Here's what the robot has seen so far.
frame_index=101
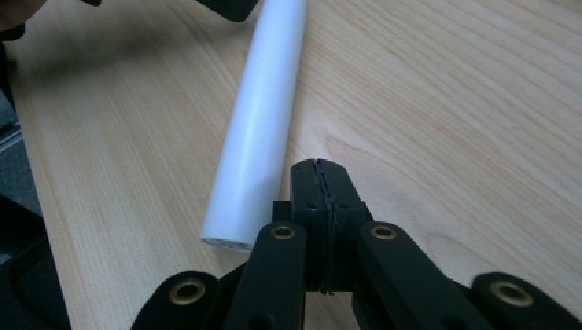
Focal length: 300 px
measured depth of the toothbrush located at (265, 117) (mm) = 120
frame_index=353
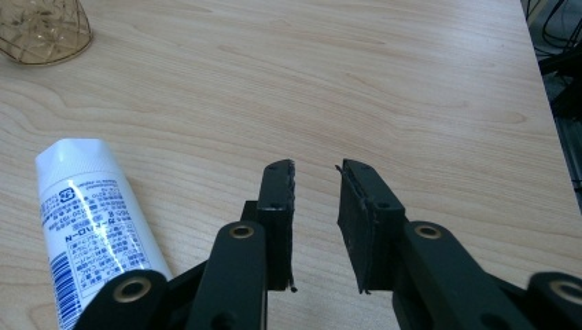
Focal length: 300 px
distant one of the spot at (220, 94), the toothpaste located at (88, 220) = spot at (220, 94)
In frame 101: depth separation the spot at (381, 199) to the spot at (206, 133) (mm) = 29
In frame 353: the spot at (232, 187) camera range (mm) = 183
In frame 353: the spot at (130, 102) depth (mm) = 222
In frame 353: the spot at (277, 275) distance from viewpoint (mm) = 80
